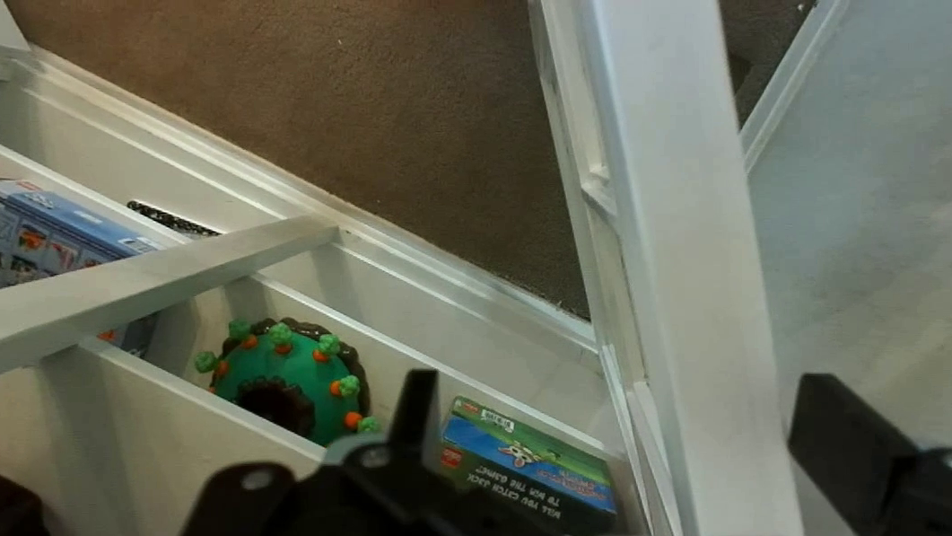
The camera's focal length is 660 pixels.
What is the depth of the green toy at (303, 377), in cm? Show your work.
Physical size ≈ 18.4 cm
Endpoints: (225, 339), (369, 409)
Size in pixels = √((369 - 225)² + (409 - 339)²) = 160 px
Distance = focal length × physical size / size in pixels = 660 × 18.4 / 160 = 75.9 cm
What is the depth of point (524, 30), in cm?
104.9
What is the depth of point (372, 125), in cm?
110.0
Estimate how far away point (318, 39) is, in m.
1.071
